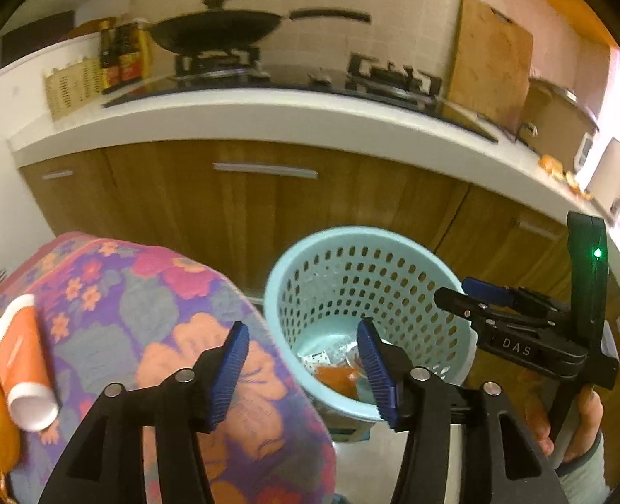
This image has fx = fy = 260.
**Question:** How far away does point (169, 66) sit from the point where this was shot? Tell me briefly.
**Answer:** It's 24.8 inches away.

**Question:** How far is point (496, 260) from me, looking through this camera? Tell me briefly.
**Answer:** 16.6 inches from the camera.

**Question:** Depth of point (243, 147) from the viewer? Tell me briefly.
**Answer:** 12.4 inches, roughly.

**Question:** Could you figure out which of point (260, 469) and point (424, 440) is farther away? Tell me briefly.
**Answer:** That would be point (260, 469).

